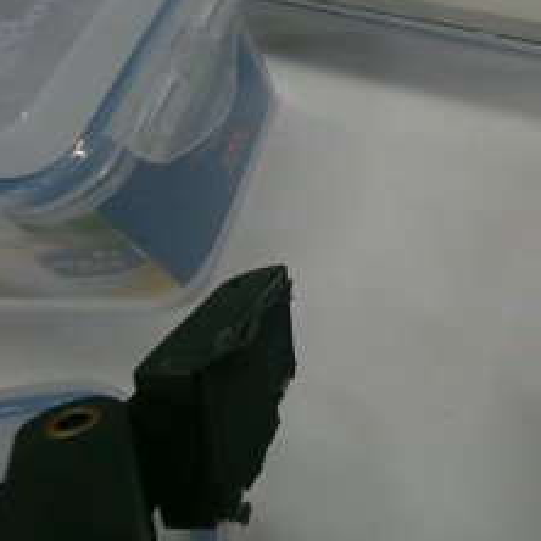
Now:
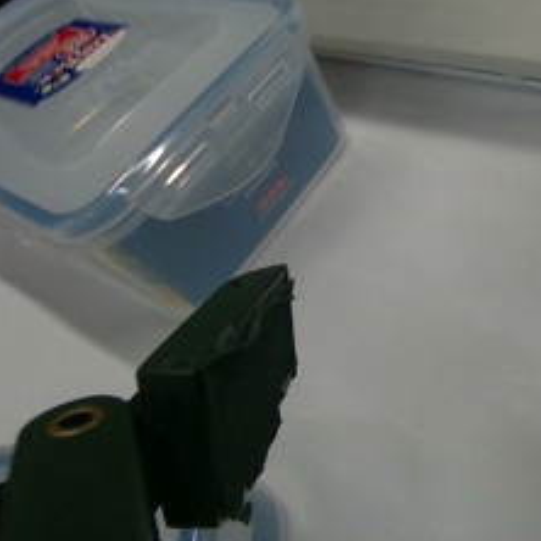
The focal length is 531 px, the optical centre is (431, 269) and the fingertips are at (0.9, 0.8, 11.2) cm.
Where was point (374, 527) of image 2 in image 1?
[335, 502]
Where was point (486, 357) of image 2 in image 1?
[463, 329]
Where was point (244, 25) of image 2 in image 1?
out of view
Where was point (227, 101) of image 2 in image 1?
[181, 28]
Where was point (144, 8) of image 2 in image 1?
out of view
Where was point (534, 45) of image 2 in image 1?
[511, 0]
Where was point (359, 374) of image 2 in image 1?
[325, 344]
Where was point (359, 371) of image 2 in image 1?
[325, 341]
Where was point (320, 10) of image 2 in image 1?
out of view
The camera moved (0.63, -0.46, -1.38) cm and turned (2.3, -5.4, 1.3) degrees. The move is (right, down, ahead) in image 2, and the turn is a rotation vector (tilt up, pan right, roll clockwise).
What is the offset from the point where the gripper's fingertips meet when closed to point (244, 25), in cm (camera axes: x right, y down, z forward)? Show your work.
Match in image 1: out of view, so can't triangulate
Depth ≈ 19.8 cm
Right of the camera = (x - centre x) · depth / focal length = (244 - 431) · 19.8 / 531 = -7.0 cm
Down from the camera = (y - centre y) · depth / focal length = (25 - 269) · 19.8 / 531 = -9.1 cm
From the fingertips = (right, down, depth) - fingertips = (-7.0, -9.1, 19.8) - (0.9, 0.8, 11.2) = (-7.9, -9.9, 8.6) cm
Between the fingers? no
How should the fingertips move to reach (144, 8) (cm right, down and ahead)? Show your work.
Match in image 1: out of view, so can't triangulate
Depth ≈ 22.4 cm
Right of the camera = (x - centre x) · depth / focal length = (144 - 431) · 22.4 / 531 = -12.1 cm
Down from the camera = (y - centre y) · depth / focal length = (8 - 269) · 22.4 / 531 = -11.0 cm
From the fingertips = (right, down, depth) - fingertips = (-12.1, -11.0, 22.4) - (0.9, 0.8, 11.2) = (-13.0, -11.8, 11.2) cm
Between the fingers? no
